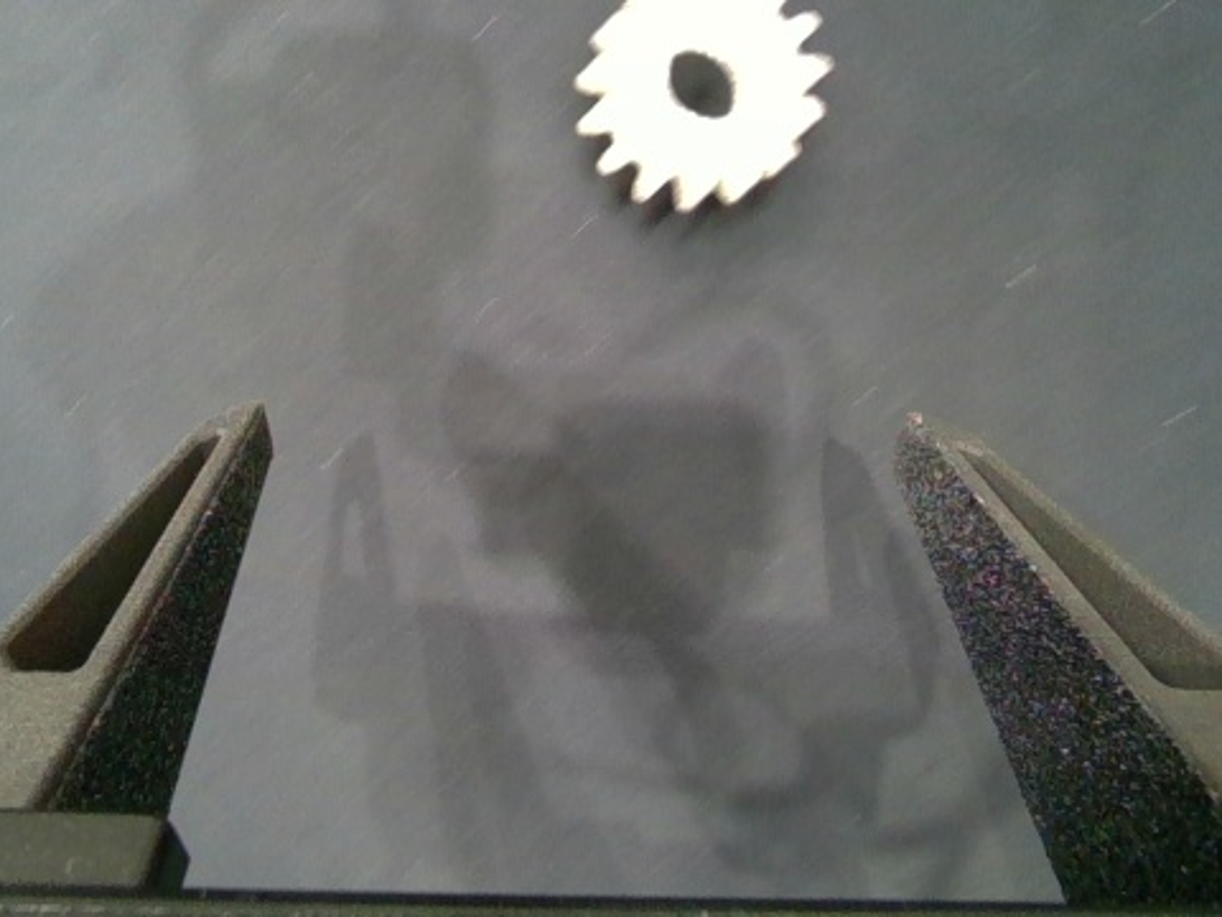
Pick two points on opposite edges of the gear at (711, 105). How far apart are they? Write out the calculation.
True span ≈ 4.2 cm
Opposite edges: (594, 105), (823, 105)
Apparent span = 823 - 594 = 229 px
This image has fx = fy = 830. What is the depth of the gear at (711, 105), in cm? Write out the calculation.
Distance from the camera = focal length · true span / apparent span = 830 · 4.2 / 229 = 15.2 cm
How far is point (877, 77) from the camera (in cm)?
17.3
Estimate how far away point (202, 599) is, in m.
0.098
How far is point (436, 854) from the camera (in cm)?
18.4
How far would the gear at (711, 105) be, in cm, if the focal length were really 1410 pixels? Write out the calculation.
Distance from the camera = focal length · true span / apparent span = 1410 · 4.2 / 229 = 25.9 cm
